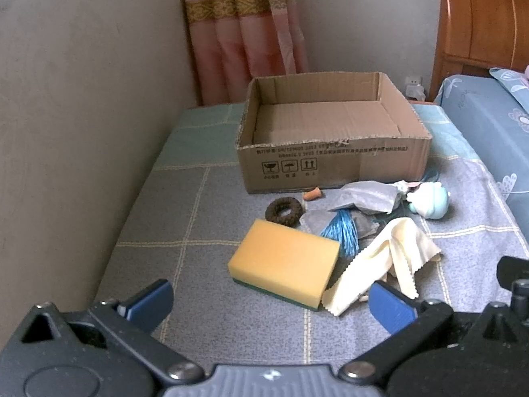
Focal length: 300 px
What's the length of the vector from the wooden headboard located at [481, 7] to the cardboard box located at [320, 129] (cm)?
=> 108.9
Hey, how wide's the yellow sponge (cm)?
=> 10.2
